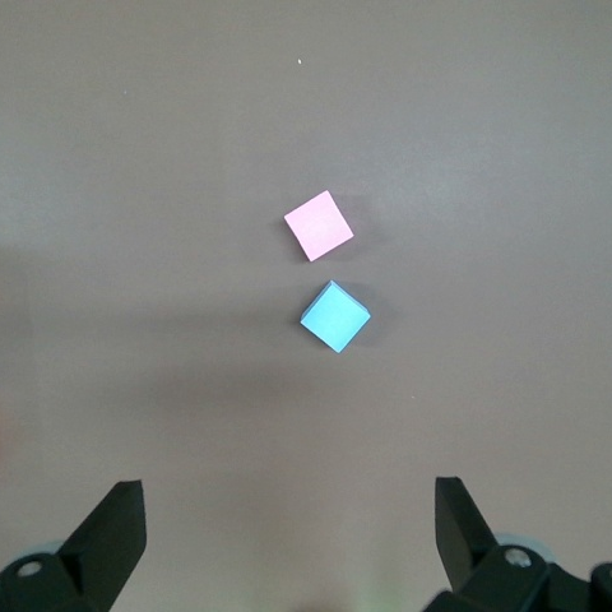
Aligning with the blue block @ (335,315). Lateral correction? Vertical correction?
30mm to the right, then 1mm up.
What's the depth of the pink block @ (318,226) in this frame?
Around 573mm.
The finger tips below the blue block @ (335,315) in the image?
Yes.
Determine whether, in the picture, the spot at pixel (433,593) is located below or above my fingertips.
Below.
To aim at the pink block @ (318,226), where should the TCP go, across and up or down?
9mm to the right, then 106mm up.
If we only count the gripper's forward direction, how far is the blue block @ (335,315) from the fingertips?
Around 428mm.
